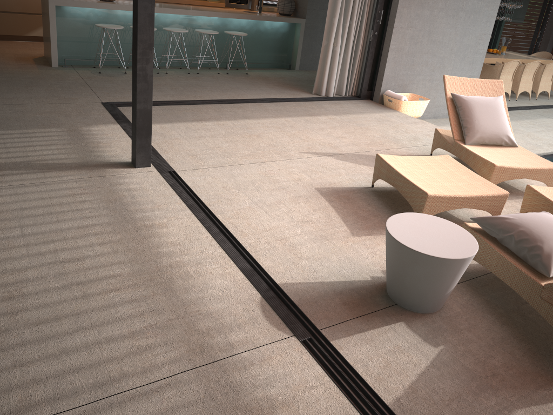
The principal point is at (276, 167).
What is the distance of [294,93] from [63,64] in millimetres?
3328

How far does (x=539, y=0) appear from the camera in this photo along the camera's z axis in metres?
13.8

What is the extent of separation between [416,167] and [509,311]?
1440mm

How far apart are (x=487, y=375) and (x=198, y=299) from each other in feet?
4.53

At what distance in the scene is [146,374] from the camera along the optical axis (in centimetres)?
190

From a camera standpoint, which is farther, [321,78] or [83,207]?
[321,78]

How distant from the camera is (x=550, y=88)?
35.0 ft

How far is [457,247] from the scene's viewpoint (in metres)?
2.39

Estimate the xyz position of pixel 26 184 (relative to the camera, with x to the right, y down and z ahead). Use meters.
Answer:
(-1.71, 0.12, 3.28)

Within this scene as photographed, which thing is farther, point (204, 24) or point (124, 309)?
point (204, 24)

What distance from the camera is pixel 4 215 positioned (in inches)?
113

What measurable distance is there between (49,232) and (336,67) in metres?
4.93

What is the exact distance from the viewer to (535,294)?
2394 mm

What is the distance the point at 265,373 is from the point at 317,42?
7456 mm

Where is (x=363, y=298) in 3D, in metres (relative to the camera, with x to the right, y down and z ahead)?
(0.47, 0.70, 2.56)

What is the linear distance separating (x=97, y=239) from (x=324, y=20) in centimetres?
686

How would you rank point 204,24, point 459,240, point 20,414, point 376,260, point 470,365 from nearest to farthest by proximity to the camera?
point 20,414, point 470,365, point 459,240, point 376,260, point 204,24

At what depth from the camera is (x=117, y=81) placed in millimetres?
6303

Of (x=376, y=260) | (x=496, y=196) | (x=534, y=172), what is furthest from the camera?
(x=534, y=172)

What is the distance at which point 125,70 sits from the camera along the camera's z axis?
696cm

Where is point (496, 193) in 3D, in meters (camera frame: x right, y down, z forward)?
(1.59, 0.19, 3.45)

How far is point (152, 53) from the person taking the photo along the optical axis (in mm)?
3478

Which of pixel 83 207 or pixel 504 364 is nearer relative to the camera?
pixel 504 364
